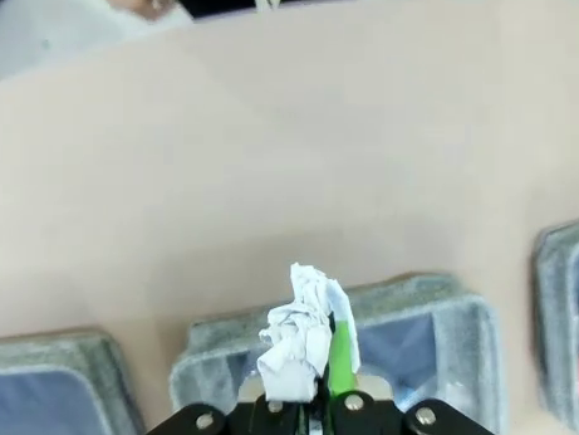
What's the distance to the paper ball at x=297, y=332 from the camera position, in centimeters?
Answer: 12.9 centimeters
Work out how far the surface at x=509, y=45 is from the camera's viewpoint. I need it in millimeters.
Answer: 421 millimeters
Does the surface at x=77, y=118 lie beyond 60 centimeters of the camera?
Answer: no
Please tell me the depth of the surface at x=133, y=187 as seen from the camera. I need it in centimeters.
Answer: 41.9 centimeters
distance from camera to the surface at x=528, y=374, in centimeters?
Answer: 44.5 centimeters
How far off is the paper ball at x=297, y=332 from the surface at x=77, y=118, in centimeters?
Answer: 37.8 centimeters
